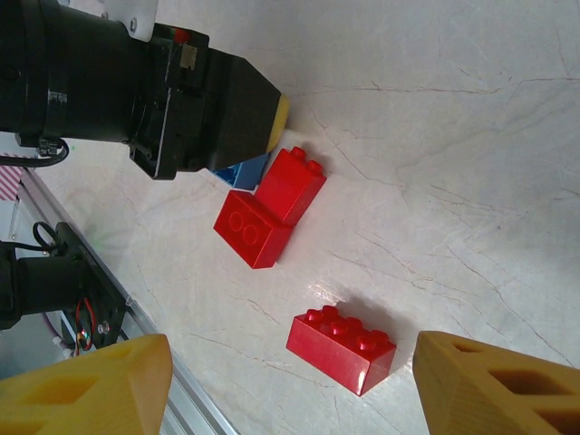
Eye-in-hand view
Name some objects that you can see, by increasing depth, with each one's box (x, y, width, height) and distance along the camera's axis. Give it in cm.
- red toy brick: [286, 305, 110, 91]; 16.9 cm
- red toy brick: [256, 147, 70, 80]; 21.9 cm
- red toy brick: [214, 190, 79, 79]; 23.0 cm

